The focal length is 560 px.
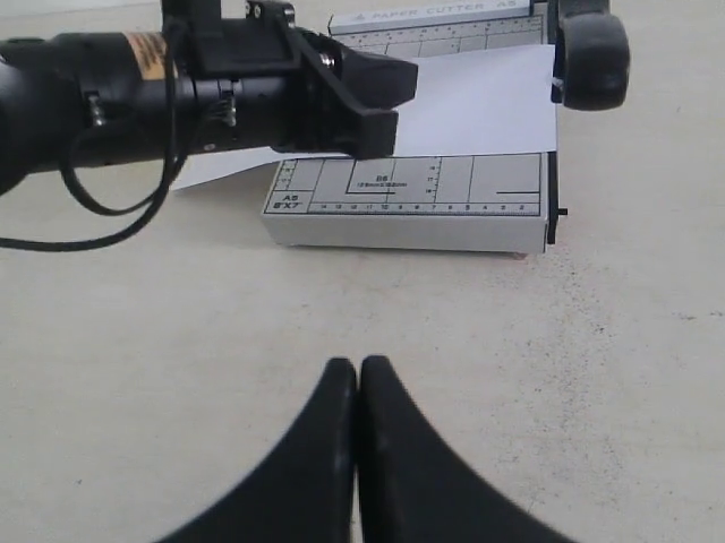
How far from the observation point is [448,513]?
6.5cm

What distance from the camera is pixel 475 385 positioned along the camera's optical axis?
0.988ft

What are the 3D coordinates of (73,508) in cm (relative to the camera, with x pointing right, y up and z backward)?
(-15.8, -14.4, -31.0)

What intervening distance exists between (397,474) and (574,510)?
221mm

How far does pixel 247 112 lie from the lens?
0.254 m

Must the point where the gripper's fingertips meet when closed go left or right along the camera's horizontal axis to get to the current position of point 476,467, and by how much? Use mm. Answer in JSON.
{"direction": "right", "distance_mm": 57}

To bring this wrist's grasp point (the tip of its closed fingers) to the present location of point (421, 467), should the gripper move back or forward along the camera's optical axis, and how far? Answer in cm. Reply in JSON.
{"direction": "back", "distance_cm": 4.4}

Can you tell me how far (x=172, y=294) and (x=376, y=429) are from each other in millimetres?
330

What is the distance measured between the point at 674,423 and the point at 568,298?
8.2 cm

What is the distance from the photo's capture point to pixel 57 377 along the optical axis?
0.368 meters

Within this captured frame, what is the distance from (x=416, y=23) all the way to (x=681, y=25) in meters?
0.207

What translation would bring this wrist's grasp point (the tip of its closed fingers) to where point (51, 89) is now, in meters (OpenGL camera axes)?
(-0.114, 0.091, -0.089)

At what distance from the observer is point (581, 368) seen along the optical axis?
29.4 centimetres

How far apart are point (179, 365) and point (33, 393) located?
0.101 metres

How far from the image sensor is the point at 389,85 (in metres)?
0.300

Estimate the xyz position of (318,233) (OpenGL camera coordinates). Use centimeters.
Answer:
(-2.7, 0.9, -36.6)

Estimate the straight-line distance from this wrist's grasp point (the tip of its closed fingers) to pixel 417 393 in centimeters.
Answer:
19.4

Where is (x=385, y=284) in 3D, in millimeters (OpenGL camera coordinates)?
(16, -23, -355)

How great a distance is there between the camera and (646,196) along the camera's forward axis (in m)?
0.351

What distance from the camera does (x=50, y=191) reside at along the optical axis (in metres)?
0.498

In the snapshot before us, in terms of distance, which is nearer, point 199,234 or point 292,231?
point 292,231

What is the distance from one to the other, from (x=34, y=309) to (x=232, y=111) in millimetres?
265

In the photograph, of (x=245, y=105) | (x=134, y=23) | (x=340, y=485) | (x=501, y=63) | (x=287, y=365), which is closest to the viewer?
(x=340, y=485)

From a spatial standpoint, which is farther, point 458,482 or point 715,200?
point 715,200

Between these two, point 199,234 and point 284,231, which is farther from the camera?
point 199,234

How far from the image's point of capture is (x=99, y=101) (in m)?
0.219

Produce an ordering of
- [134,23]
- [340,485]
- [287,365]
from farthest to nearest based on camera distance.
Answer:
1. [134,23]
2. [287,365]
3. [340,485]
